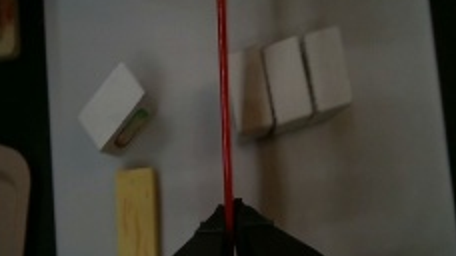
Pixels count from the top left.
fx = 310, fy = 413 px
Q: How much is the width of the roll in inches? Tell me briefly.
A: The width across the roll works out to 0.9 inches.
Q: Quick check: how far is the roll at column 287, row 89 from the smaller white block at column 115, row 113 in inches? Answer in a sentence.
A: The straight-line distance between the roll and the smaller white block is 4.0 inches.
